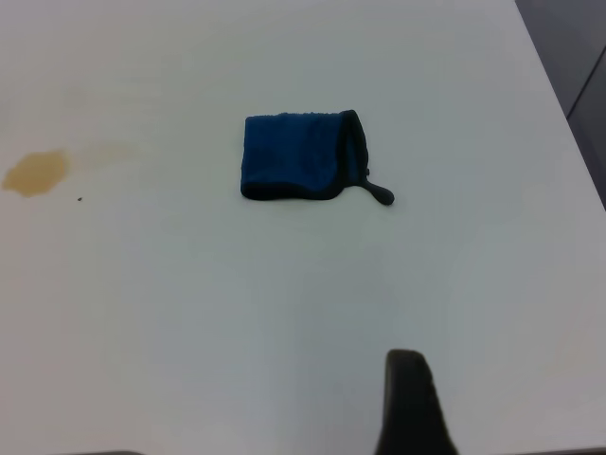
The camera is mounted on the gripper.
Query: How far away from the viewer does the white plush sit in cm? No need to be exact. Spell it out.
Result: not found
Query: Locate the rag with one point.
Result: (300, 156)
Query: Find the distance between the point at (246, 87) and the camera. Answer in cm. No need to be exact. Spell it out.
Result: sixty-five centimetres
Query: I need to know: is the point at (485, 436) over 90 centimetres from the camera?
Result: no
